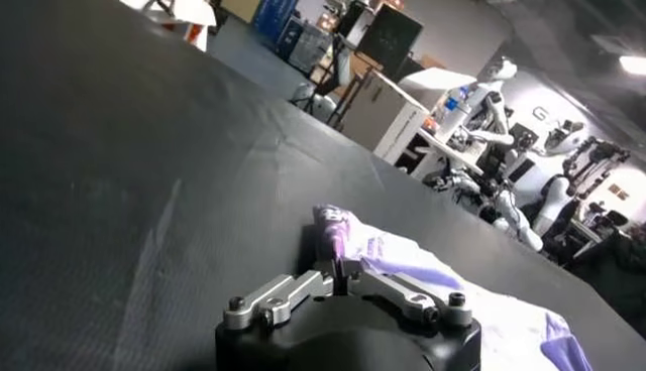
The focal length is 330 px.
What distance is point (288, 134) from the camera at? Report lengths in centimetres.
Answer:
45.7 cm
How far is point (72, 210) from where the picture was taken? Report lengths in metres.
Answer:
0.177 m
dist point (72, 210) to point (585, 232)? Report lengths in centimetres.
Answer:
434.9 cm
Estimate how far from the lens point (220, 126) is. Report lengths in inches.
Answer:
14.2 in
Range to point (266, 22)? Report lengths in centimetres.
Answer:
645.8 cm
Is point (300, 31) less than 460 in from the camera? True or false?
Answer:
true
